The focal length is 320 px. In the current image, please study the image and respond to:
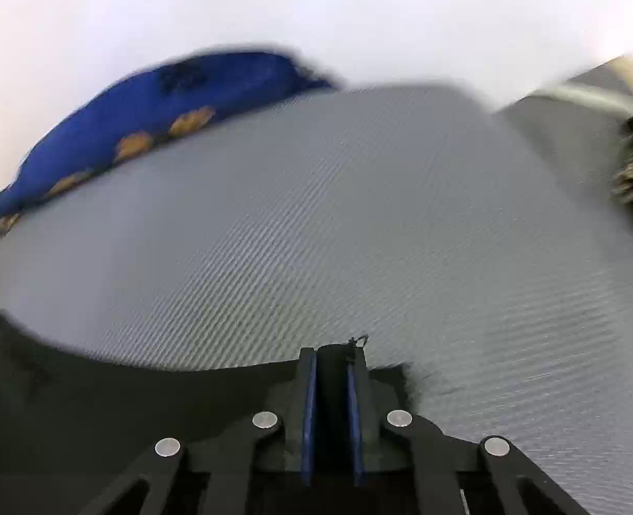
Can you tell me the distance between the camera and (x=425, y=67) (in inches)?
15.85

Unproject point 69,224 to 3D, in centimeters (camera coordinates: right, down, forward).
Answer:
(-36.1, -5.4, 36.3)

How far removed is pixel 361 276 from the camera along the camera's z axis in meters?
0.199

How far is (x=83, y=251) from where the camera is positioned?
0.303 meters

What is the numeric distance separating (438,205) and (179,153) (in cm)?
33.3

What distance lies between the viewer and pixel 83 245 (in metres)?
0.312

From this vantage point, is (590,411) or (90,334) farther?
(90,334)

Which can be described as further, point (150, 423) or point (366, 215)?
point (366, 215)

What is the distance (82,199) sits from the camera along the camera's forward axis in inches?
15.78

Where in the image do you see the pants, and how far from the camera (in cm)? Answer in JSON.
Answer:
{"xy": [126, 415], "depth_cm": 16.4}

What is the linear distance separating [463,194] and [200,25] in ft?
1.402

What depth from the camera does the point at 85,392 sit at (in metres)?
0.179

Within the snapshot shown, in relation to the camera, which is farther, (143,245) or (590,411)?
(143,245)

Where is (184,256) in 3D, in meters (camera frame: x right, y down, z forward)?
(-0.109, -0.001, 0.249)

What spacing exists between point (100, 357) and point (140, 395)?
6.3 centimetres

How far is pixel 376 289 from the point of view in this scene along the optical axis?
0.623 ft

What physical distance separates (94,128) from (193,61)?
0.580 ft

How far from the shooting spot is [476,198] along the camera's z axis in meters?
0.222
